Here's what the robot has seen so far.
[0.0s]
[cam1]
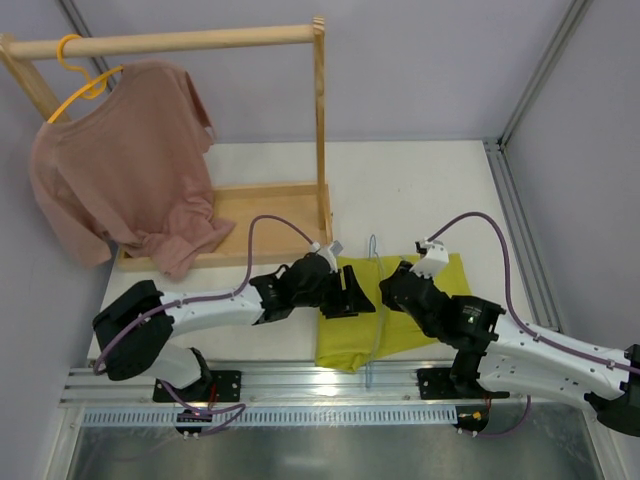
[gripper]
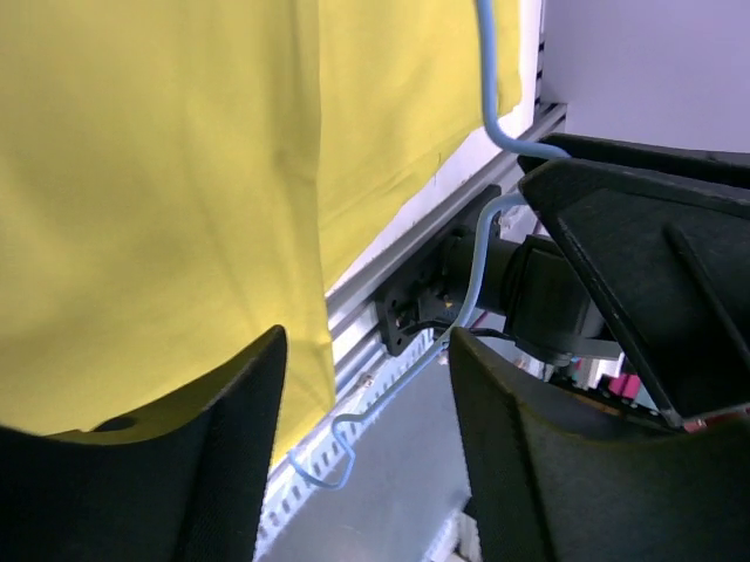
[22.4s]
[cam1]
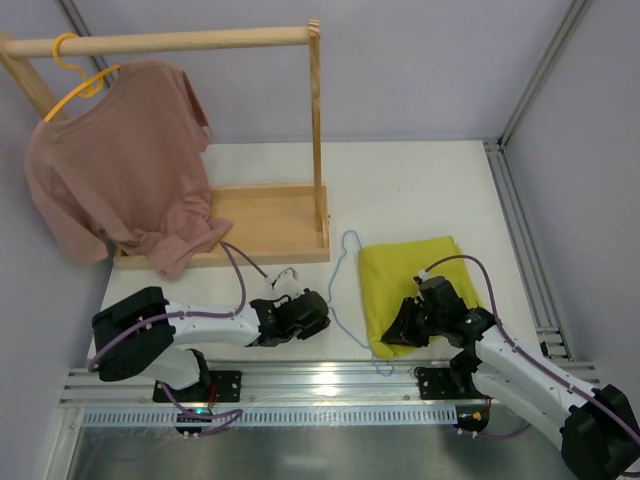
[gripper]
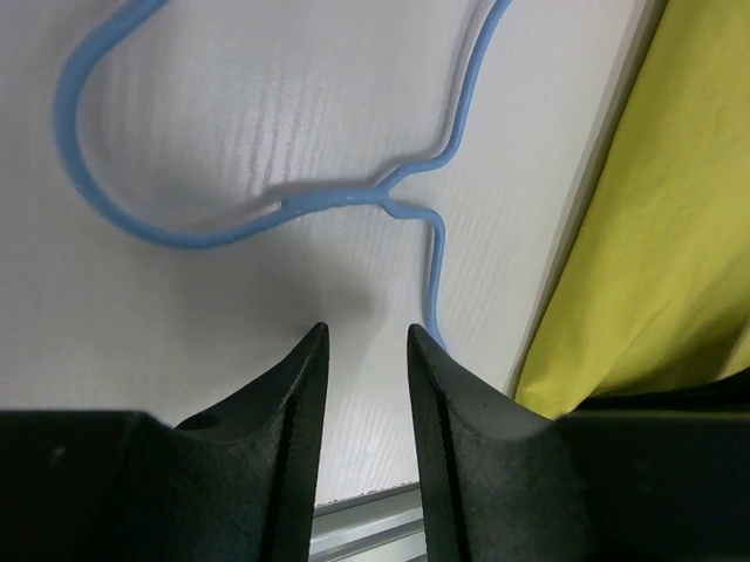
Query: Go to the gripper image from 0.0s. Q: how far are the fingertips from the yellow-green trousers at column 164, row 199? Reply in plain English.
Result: 9.1 centimeters away.
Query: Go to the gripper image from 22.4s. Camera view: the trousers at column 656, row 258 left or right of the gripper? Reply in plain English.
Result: right
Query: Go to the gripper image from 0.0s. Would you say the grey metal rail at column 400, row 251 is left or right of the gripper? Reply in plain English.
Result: I'd say right.
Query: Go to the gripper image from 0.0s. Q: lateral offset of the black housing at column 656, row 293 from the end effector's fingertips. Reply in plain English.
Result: Just about 7.9 centimeters to the right.
